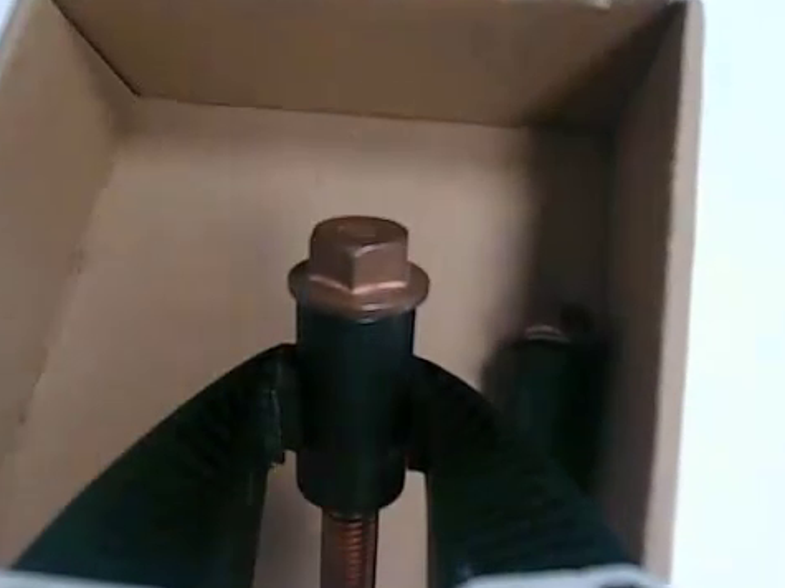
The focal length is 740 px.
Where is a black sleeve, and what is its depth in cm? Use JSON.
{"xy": [349, 408], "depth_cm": 12.1}
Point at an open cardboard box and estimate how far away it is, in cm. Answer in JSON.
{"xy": [81, 284], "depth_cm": 20.9}
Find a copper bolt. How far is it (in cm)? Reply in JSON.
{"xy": [359, 275], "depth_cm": 11.4}
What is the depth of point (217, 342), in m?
0.196
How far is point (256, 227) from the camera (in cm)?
20.6
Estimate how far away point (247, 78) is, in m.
0.202
